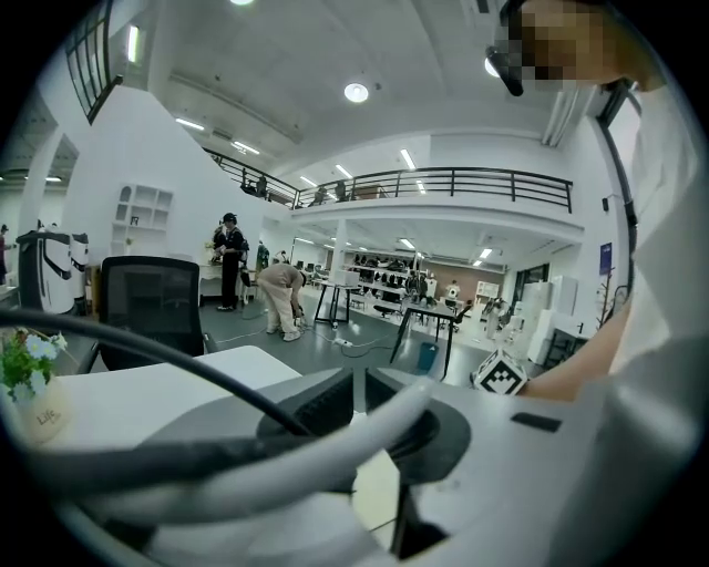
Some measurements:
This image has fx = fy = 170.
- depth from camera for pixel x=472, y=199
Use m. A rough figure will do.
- ~2.5 metres
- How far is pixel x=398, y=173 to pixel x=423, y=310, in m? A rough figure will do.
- ~3.4 metres
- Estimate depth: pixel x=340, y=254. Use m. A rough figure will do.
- ~4.2 metres
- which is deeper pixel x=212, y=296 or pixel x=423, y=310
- pixel x=212, y=296
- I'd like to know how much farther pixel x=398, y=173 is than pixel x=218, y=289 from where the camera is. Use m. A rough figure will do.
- ~0.7 metres
